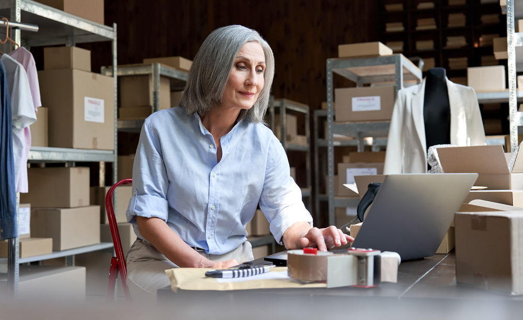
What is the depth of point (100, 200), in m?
3.93
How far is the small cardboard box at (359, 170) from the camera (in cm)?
376.2
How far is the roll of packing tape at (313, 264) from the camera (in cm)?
72.5
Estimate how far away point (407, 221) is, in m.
0.99
